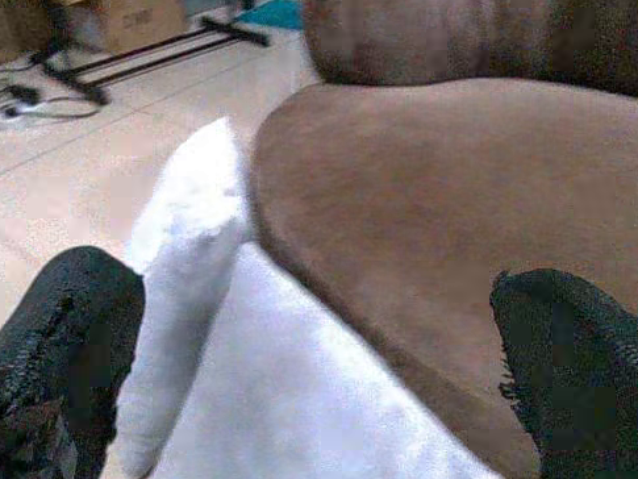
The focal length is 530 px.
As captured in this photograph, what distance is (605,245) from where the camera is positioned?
417mm

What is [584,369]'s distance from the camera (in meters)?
0.08

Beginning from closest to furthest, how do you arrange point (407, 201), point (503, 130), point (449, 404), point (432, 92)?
1. point (449, 404)
2. point (407, 201)
3. point (503, 130)
4. point (432, 92)

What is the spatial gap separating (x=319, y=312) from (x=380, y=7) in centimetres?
40.3

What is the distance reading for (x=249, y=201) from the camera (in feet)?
1.87

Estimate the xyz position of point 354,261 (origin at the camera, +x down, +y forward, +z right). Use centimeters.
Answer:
(1.8, 44.4, 2.9)

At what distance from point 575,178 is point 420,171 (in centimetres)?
13.2

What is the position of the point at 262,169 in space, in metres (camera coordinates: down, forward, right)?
(-0.075, 0.571, -0.061)

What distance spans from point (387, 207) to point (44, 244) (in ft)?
2.78

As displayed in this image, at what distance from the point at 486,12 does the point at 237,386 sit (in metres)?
0.57

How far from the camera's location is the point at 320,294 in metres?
0.46

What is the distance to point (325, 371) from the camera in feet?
1.32

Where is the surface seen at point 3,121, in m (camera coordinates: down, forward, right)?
(-0.325, 1.413, -0.873)

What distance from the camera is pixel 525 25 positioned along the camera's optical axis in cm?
71.8

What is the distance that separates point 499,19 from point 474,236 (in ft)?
1.37

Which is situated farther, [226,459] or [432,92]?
[432,92]

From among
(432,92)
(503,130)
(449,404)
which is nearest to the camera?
(449,404)

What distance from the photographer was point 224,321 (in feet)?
1.54

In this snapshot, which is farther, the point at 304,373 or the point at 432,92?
the point at 432,92

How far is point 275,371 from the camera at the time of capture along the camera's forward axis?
1.368 feet

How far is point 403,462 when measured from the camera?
1.158ft

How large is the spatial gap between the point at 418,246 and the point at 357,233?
2.15 inches
